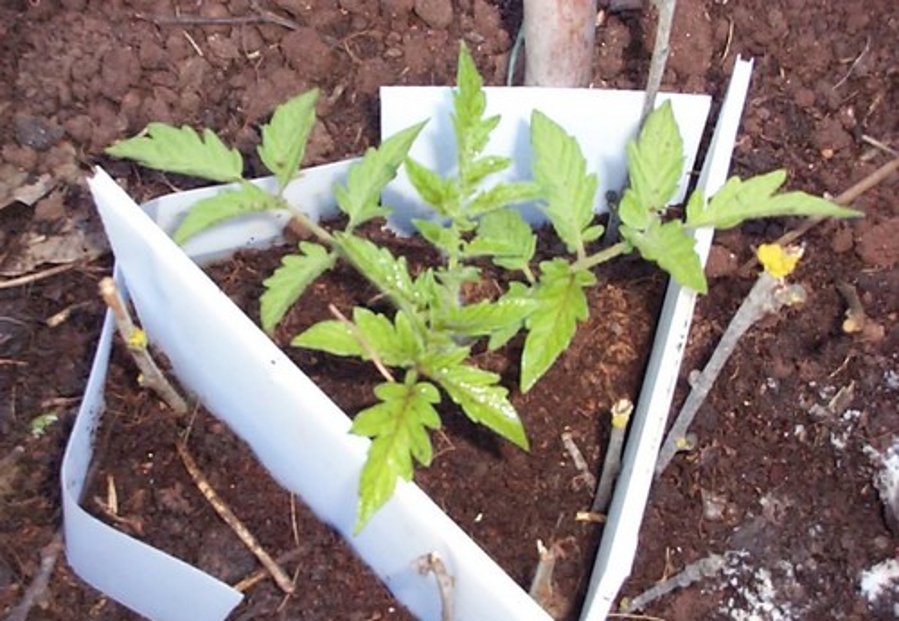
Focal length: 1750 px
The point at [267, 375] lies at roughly 681 mm from the camera.
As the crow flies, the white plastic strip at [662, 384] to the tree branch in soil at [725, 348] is 28 mm.
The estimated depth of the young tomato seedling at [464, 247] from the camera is 696 mm.
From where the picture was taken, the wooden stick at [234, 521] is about 745 mm away.
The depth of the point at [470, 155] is 686 mm.
